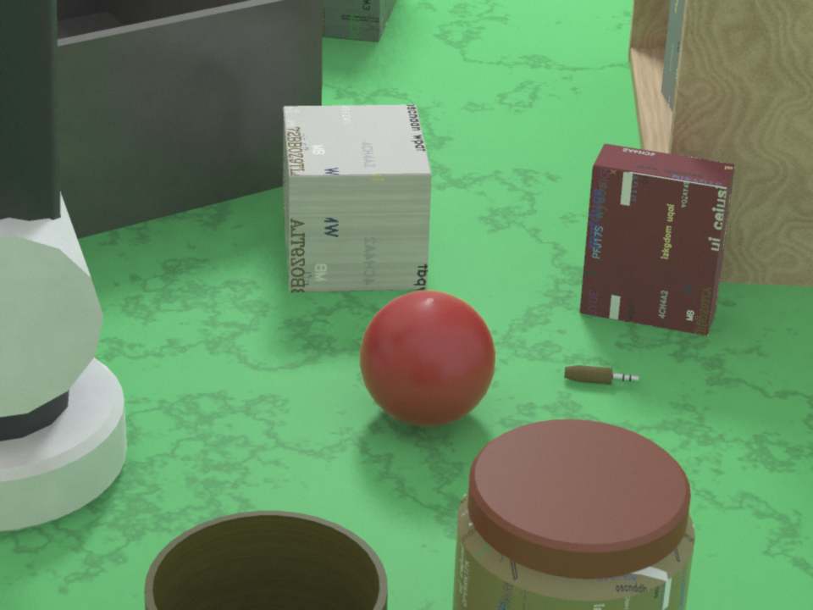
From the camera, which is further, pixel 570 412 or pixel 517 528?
pixel 570 412

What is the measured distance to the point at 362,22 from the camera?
1357mm

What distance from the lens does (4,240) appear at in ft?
2.66

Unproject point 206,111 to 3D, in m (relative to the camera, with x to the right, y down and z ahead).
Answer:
(-0.115, -0.111, 1.117)

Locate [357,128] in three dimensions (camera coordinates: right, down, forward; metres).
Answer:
(-0.027, -0.098, 1.079)

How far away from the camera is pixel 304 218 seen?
3.417 feet

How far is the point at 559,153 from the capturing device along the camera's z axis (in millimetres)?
1222

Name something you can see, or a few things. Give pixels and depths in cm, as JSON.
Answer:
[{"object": "box", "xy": [356, 198], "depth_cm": 103.8}]

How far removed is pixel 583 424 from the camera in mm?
710

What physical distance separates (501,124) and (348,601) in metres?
0.56

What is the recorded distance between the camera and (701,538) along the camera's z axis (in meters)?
0.89

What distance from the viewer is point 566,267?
3.605 feet

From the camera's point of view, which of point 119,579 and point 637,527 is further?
point 119,579

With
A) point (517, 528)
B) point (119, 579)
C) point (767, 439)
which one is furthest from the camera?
point (767, 439)

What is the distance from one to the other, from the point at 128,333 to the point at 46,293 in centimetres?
19.7

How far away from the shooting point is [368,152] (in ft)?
3.46

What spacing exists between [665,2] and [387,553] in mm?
581

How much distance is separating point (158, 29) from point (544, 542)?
0.52 meters
